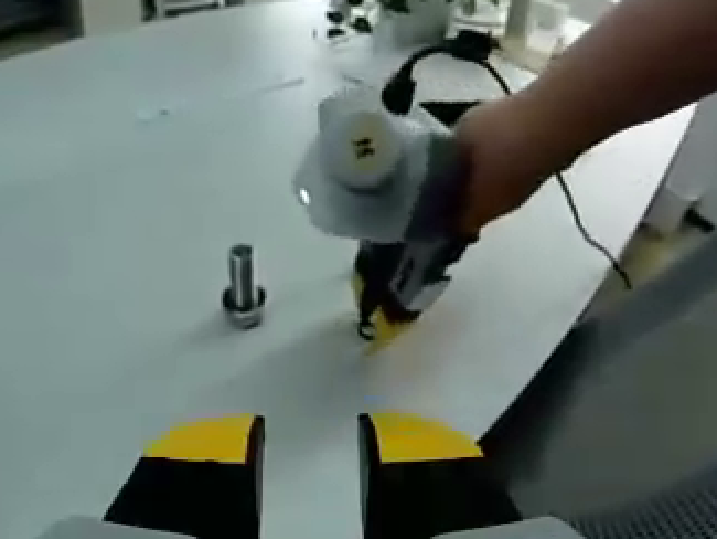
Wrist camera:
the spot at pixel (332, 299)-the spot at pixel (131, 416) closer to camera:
The spot at pixel (131, 416).
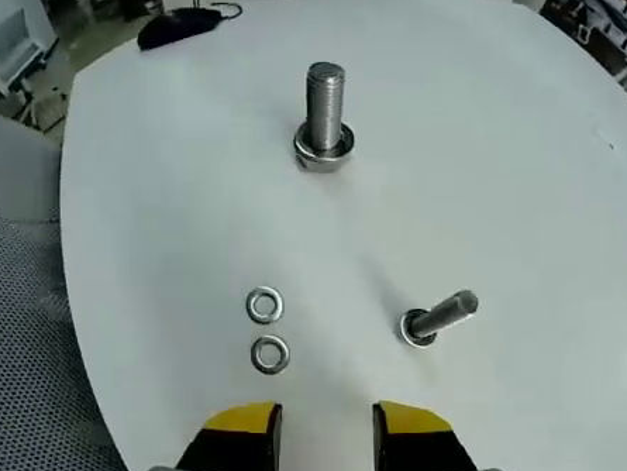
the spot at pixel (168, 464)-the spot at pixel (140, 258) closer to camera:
The spot at pixel (168, 464).
